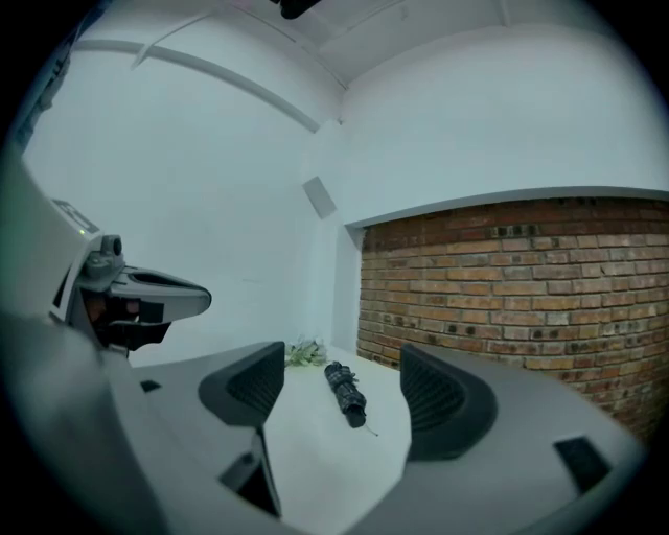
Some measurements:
> i need the depth for the umbrella seen at (x=345, y=389)
Give it in centimetres.
34.1 centimeters
> Is the separation between pixel (x=465, y=344) and the camera under 20 centimeters?
No
> Estimate depth: pixel (x=259, y=346). Give it in centimetres.
7.6 centimeters
> How far back is pixel (x=249, y=236) relative to pixel (x=461, y=380), as seen by the camera (centimetres)?
61.1 centimeters
> How far from the umbrella seen at (x=345, y=389) is pixel (x=465, y=344) (centimetres)?
54.7 centimeters
> Going by depth from the camera, is pixel (x=325, y=341) the nearer one relative to pixel (x=317, y=225)?
Yes
> how far away is pixel (x=415, y=248) from the camera in this shot
Give it in centimetres.
74.4 centimeters
> Could you tell me how far apart pixel (x=415, y=248) and pixel (x=249, y=236) really are (centimetres)?
79.9 centimeters
